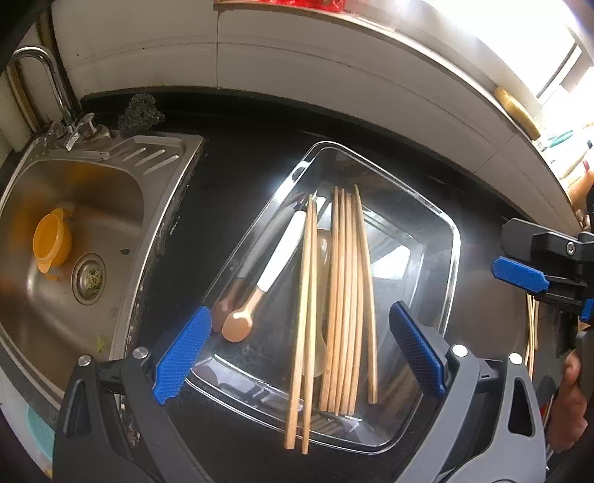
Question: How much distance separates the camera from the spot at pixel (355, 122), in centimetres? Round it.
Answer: Roughly 29 centimetres from the viewpoint.

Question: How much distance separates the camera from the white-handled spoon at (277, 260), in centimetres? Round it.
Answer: Roughly 21 centimetres from the viewpoint.

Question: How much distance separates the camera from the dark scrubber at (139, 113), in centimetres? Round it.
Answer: Roughly 21 centimetres from the viewpoint.

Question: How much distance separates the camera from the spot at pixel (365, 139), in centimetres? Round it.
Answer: Roughly 30 centimetres from the viewpoint.

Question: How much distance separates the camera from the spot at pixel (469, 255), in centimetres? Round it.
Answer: Roughly 29 centimetres from the viewpoint.

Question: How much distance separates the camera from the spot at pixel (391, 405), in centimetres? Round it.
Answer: Roughly 17 centimetres from the viewpoint.

